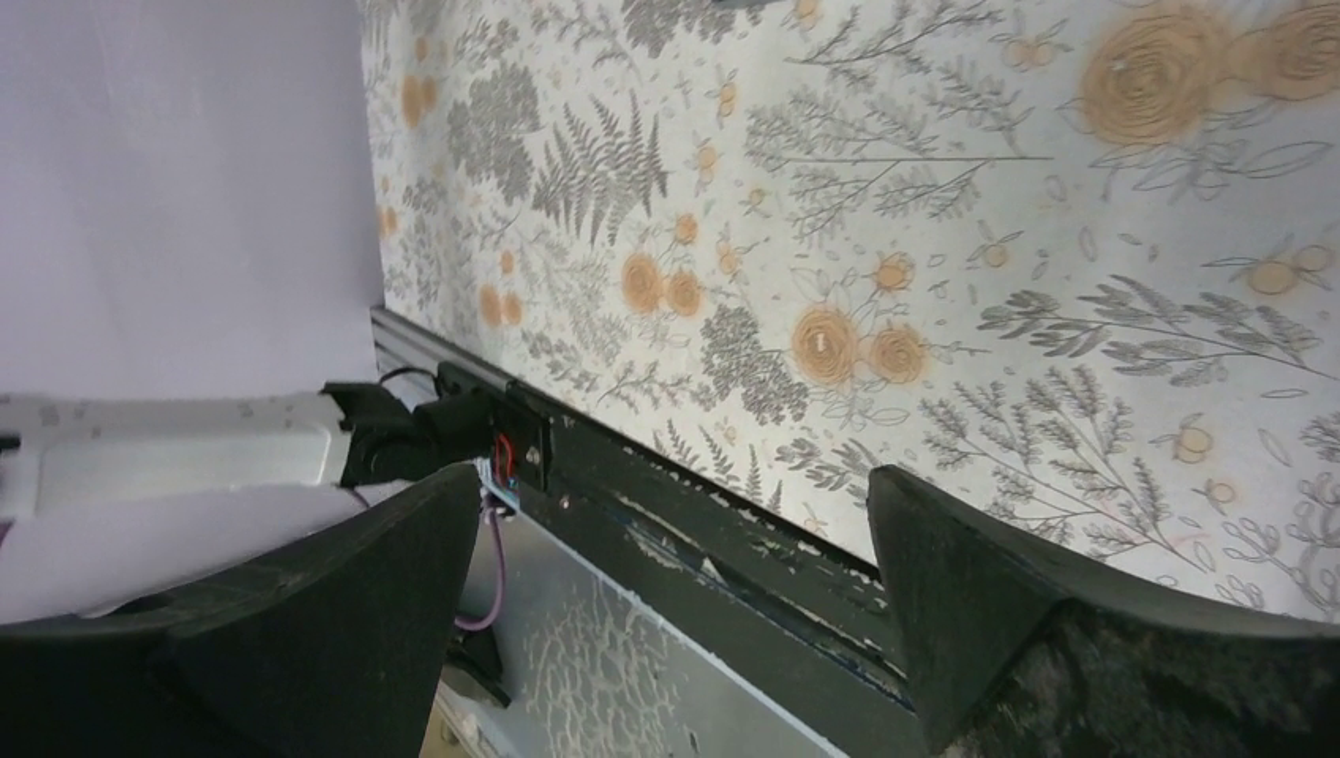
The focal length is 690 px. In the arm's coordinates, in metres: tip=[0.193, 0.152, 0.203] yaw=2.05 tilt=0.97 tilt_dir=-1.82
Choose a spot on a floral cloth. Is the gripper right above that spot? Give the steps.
Floral cloth: pixel (923, 236)
Where the gripper would land: (1037, 335)
Offset right in the image ≈ -0.053 m
Offset up in the image ≈ 0.037 m
Image right, in the arm's axes = (cos(yaw), sin(yaw)) = (cos(2.05), sin(2.05)) = (-0.461, 0.887)
Image up, in the arm's axes = (-sin(yaw), cos(yaw)) = (-0.887, -0.461)
Move = offset right × image right + offset up × image up = -0.053 × (-0.461, 0.887) + 0.037 × (-0.887, -0.461) = (-0.008, -0.064) m
Goal = tip + move = (0.193, 0.152) + (-0.008, -0.064) = (0.185, 0.088) m
Distance to move = √((-0.008)² + (-0.064)²) = 0.064 m
Lined up (within 0.02 m)? 0.064 ≥ 0.02, so no
